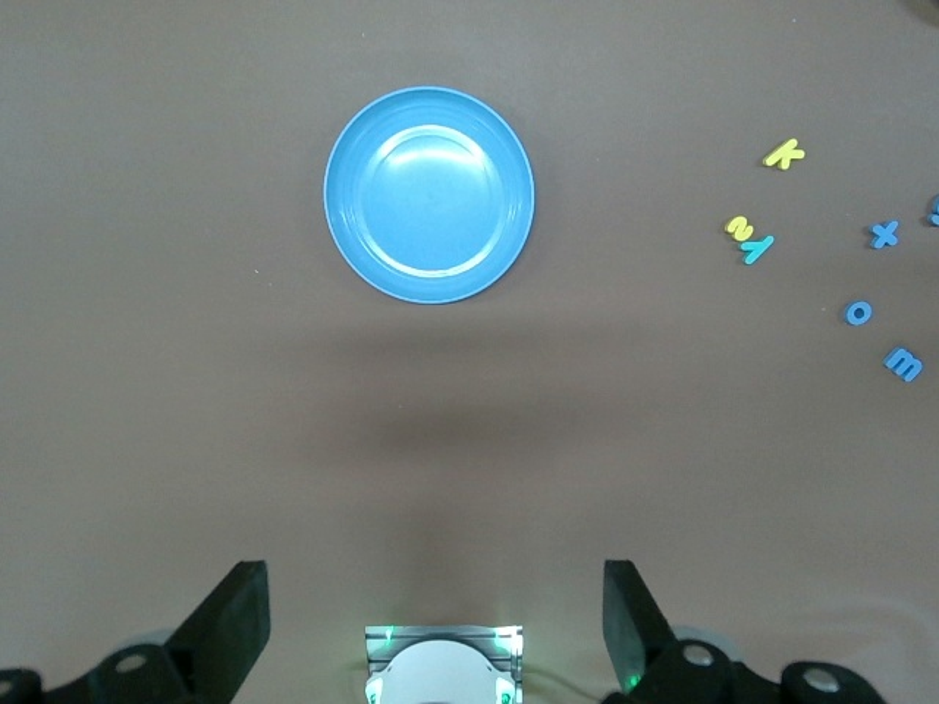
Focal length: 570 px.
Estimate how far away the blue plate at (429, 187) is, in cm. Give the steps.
Actual size ≈ 19.8 cm
Edges: (429, 87), (429, 302)
Size in the image = 302 - 87 = 215 px
Distance = focal length × actual size / size in the image = 570 × 19.8 / 215 = 52.5 cm
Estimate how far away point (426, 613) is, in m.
0.699
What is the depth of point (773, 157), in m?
0.545
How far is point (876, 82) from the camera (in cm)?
52.8
